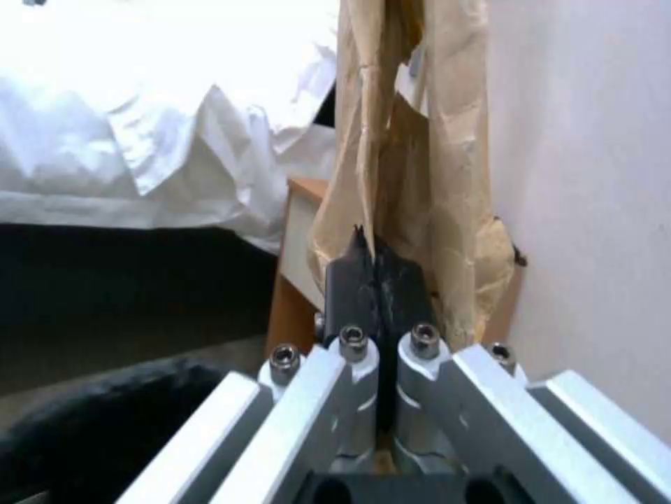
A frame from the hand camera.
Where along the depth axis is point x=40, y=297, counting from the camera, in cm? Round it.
65
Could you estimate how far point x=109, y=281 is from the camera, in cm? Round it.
71
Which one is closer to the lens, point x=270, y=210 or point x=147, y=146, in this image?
point x=147, y=146
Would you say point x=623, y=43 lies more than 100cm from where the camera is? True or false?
False.
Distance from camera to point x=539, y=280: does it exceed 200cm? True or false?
False.
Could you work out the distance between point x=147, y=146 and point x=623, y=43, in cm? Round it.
81
